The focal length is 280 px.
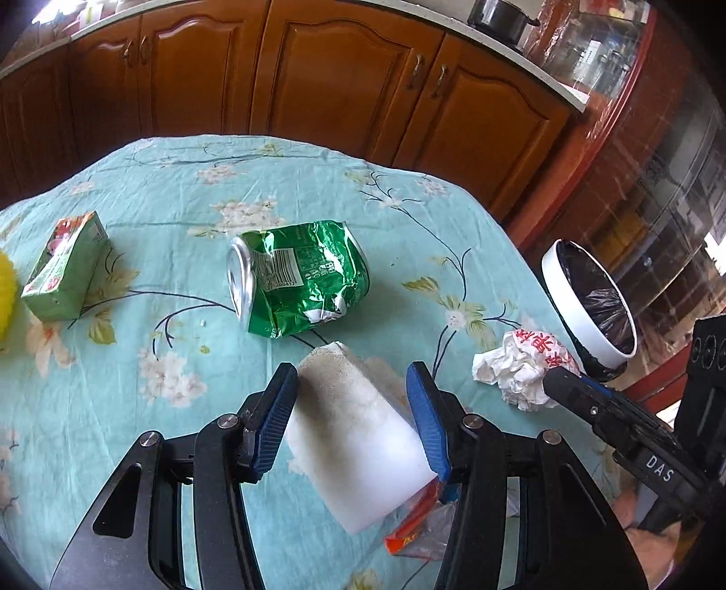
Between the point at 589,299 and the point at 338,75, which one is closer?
the point at 589,299

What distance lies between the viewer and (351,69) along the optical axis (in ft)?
1.811

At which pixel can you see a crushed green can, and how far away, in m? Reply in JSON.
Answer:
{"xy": [295, 282], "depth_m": 0.163}

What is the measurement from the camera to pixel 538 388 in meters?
0.130

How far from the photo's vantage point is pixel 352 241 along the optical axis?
15.7 cm

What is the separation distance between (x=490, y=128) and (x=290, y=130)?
1.933 feet

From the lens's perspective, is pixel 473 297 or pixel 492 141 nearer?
pixel 473 297

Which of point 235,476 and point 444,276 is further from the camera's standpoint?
point 444,276

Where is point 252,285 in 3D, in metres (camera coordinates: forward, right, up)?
(0.135, -0.048, 0.006)

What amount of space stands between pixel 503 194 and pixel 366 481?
97.0 centimetres

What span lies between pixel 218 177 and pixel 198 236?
0.303 feet

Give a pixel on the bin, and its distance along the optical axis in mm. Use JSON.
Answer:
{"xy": [589, 304], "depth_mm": 337}

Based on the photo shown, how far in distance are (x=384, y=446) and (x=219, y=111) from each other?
36.60 inches

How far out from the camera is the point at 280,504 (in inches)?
4.27

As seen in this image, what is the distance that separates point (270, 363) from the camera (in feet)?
0.507

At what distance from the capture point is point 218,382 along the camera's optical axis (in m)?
0.139

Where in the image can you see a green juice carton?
(63, 268)

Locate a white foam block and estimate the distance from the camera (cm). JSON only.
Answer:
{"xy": [358, 444], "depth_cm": 10.5}

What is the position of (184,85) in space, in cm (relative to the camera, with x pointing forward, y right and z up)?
(55.7, -50.6, 65.3)

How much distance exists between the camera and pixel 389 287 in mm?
212

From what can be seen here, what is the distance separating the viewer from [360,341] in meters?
0.178
